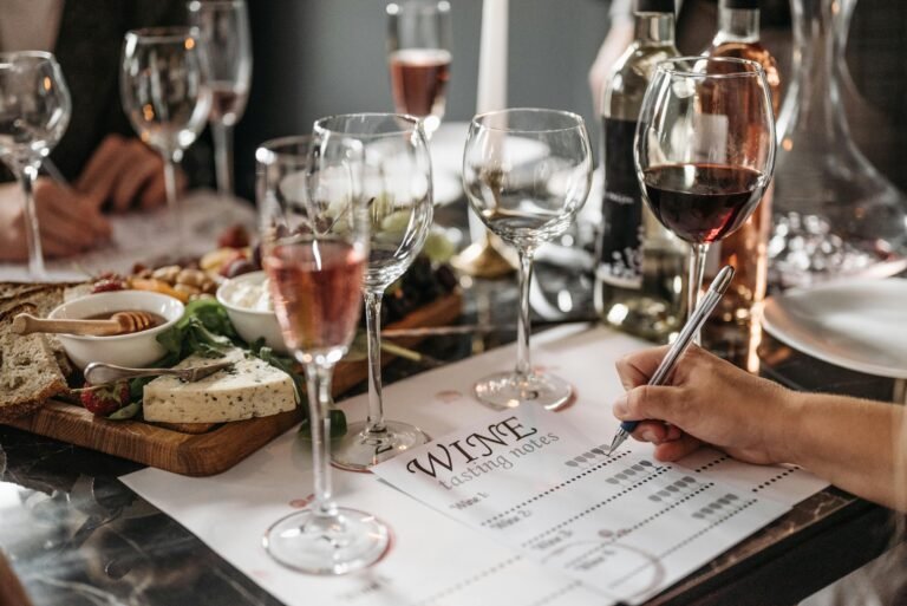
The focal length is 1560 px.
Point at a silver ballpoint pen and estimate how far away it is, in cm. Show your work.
Location: (679, 345)
Edge pixels: (608, 454), (731, 267)
Size in the image = √((731 - 608)² + (454 - 267)²) = 224 px
Physical size ≈ 12.7 cm
Distance = focal length · physical size / size in the image = 1560 · 12.7 / 224 = 88.4 cm
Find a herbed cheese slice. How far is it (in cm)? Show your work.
Location: (220, 392)
Edge pixels: (144, 402), (292, 384)
Size in the image = √((292 - 144)² + (402 - 384)²) = 149 px
Physical size ≈ 8.6 cm
Distance = focal length · physical size / size in the image = 1560 · 8.6 / 149 = 90.0 cm
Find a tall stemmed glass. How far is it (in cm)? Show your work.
Location: (315, 325)
Edge pixels: (308, 137), (330, 573)
Size in the image = √((330 - 308)² + (573 - 137)²) = 437 px
Physical size ≈ 21.8 cm
Distance = focal length · physical size / size in the image = 1560 · 21.8 / 437 = 77.8 cm
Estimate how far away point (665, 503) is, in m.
0.848
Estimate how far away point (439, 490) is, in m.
0.861
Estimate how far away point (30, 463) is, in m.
0.904
